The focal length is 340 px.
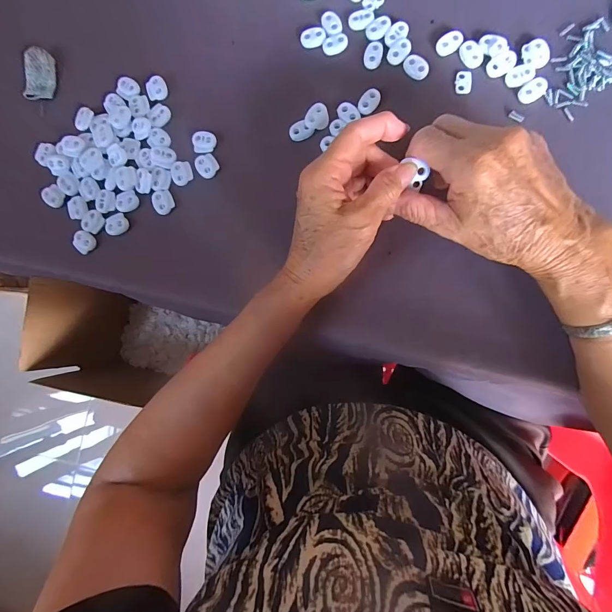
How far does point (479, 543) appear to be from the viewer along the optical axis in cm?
22.7

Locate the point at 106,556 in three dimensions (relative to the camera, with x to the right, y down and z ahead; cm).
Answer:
(-11.9, 15.0, 20.0)

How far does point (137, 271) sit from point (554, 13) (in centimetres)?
42.9

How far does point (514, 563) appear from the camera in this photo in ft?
0.750

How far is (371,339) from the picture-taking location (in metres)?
0.309

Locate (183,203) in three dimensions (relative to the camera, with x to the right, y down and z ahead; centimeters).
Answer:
(-11.5, -9.6, 31.6)

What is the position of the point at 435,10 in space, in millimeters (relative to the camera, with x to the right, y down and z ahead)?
(113, -259, 294)

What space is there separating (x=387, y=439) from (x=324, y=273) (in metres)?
0.159

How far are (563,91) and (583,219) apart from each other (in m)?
0.141

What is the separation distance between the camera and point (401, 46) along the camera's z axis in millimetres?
289

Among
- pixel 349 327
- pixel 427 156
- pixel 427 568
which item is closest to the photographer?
pixel 427 568

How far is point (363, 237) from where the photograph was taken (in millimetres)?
227

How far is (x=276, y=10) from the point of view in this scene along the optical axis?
0.308 m

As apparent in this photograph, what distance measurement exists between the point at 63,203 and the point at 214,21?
227mm

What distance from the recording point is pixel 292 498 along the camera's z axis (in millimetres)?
277

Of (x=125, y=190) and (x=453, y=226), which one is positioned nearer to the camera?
(x=453, y=226)

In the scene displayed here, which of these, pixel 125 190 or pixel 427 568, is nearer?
pixel 427 568

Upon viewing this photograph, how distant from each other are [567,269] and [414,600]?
21.4 cm

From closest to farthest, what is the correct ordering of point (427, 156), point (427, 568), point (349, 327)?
point (427, 568), point (427, 156), point (349, 327)

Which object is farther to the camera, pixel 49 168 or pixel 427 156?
pixel 49 168

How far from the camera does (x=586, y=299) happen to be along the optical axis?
213mm

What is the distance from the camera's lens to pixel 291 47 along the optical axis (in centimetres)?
30.8
